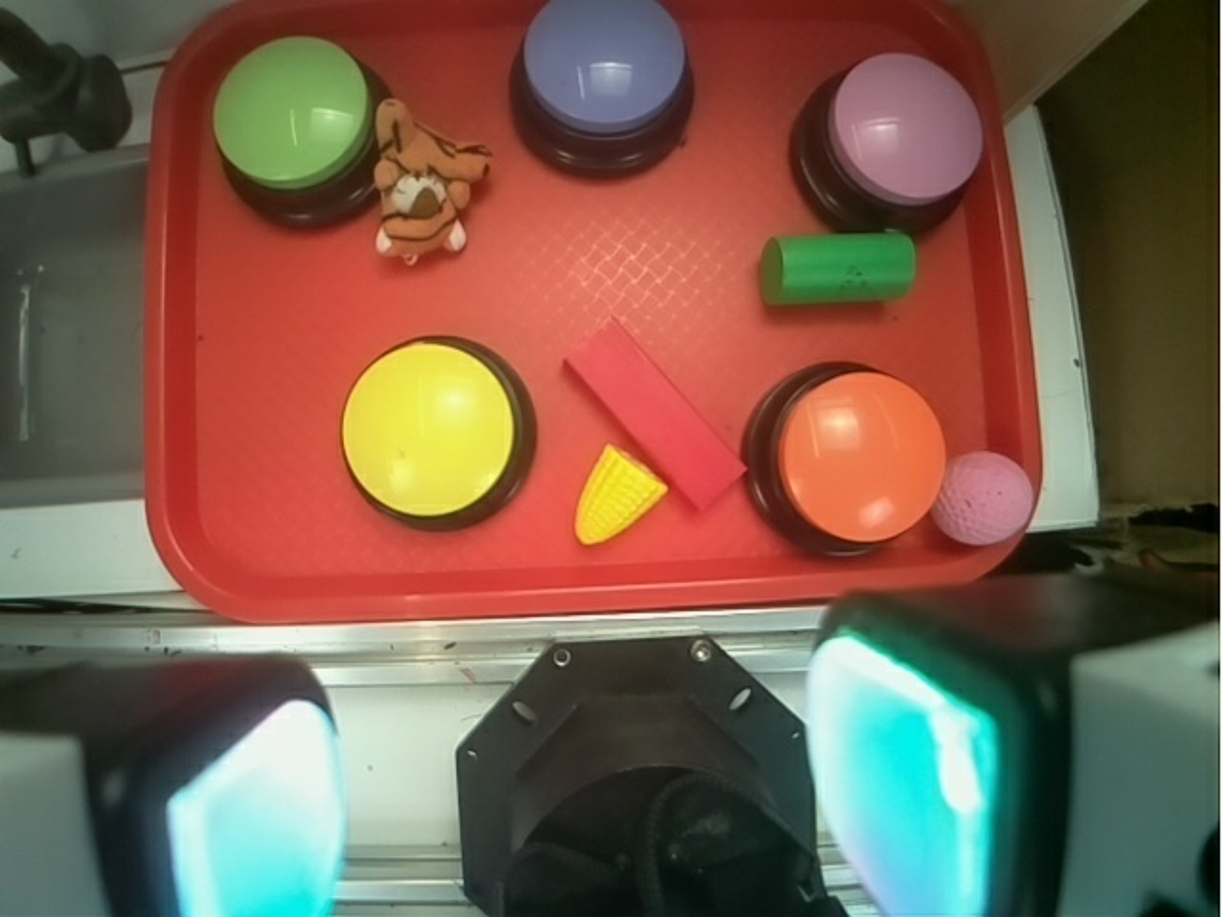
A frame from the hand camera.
Operator: Length of the straight line joining the red tray at (268, 518) and the small yellow corn cob at (619, 495)?
Robot: roughly 16.0 centimeters
Operator: Estimate the physical length of the small yellow corn cob from the picture.
Robot: I'd guess 4.1 centimeters.
Operator: How long is the red block, as best you can tell?
Robot: Roughly 9.0 centimeters at its longest.
Operator: Would a 6 centimeters slot accommodate the small yellow corn cob widthwise? (Y/N)
Robot: Y
Operator: open gripper how much for the red block?
Robot: It measures about 2.9 centimeters.
Operator: Between the yellow button at (434, 428) and the red block at (653, 409), how far is it?
Robot: Around 9.6 centimeters.
Operator: How far from the camera would you say the red block is?
Robot: That's 28.0 centimeters.
